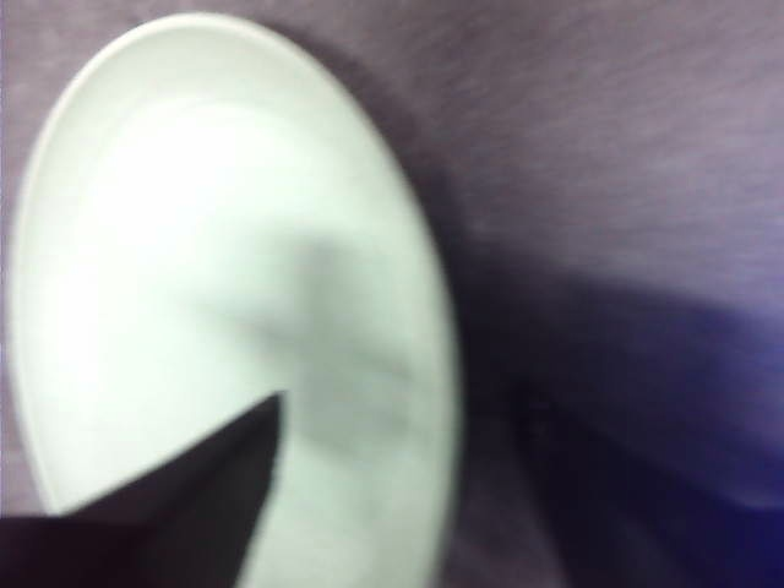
Does the hand have to go higher or lower in its camera image to point at the pale plate near (184,246)?
Answer:
up
By how much should the gripper move forward to bring its tips level with the pale plate near (184,246)?
Answer:
0.066m
does the tool need to go right to center on the pale plate near (184,246)
Return a boolean.
Answer:
false
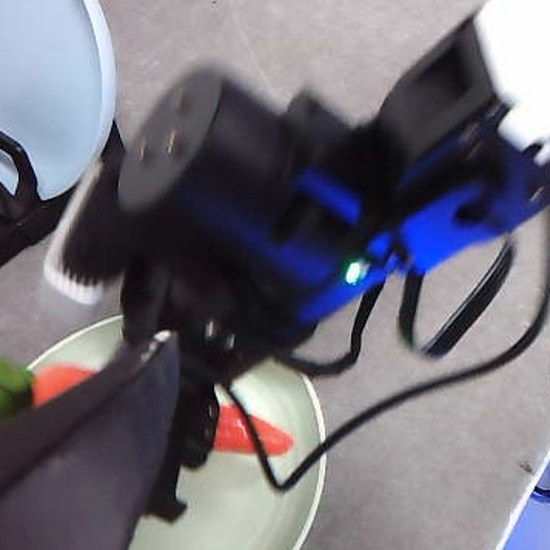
Does the hand have to go higher or lower in its camera image to point at the carrot near (244,430)?
Answer:
down
By how much should the gripper move forward to bring its tips level with the carrot near (244,430)?
Answer:
0.210m
does the tool need to go right to center on the carrot near (244,430)
Return a boolean.
Answer:
false
